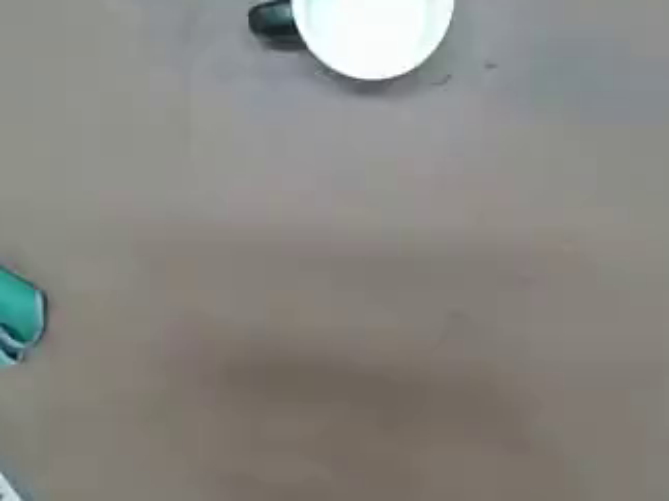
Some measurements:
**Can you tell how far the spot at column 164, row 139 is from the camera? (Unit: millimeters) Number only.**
582

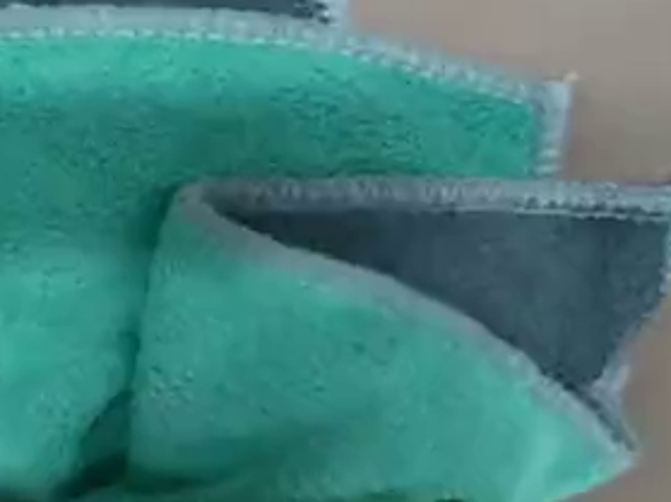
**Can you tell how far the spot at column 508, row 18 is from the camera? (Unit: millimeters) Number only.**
173

